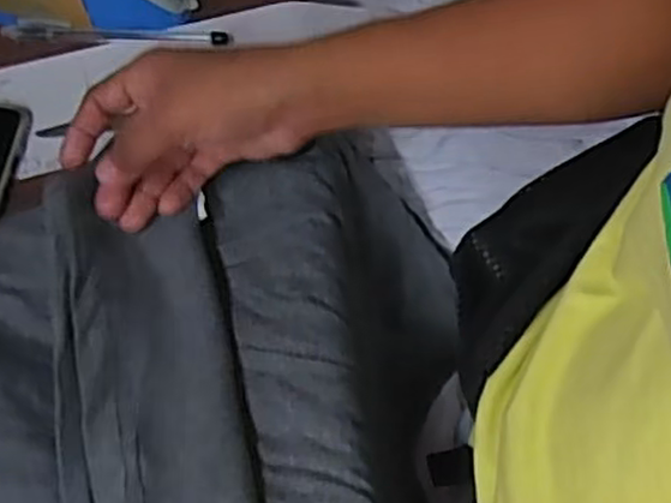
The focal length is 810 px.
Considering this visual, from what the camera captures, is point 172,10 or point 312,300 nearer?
point 312,300

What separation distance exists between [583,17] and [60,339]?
11.67 inches

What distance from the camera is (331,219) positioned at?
48.8cm

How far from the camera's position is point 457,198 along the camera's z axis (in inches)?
26.54

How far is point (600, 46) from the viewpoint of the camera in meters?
0.371

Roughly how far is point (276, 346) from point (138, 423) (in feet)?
0.280

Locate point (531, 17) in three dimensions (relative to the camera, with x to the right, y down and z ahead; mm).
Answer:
(90, -107, 378)

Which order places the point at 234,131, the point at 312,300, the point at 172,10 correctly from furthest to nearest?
the point at 172,10, the point at 312,300, the point at 234,131

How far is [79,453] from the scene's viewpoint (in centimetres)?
40.0

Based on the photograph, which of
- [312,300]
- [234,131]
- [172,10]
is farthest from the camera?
[172,10]

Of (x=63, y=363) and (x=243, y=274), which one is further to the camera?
(x=243, y=274)

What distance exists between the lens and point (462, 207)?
0.674 metres

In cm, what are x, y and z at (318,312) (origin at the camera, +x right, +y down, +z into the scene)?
(-0.9, 3.5, 45.8)

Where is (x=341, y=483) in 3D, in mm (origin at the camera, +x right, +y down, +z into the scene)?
(3, 123, 421)

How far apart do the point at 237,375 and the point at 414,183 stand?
290 mm

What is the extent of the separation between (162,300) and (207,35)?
0.633 feet

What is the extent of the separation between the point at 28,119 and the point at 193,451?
25.0 cm

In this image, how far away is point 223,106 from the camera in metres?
0.395

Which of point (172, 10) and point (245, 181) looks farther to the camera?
point (172, 10)

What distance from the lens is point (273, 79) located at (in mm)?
392

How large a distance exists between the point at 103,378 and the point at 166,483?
63 millimetres

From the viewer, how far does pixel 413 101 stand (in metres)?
0.398

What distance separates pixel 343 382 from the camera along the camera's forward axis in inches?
17.58
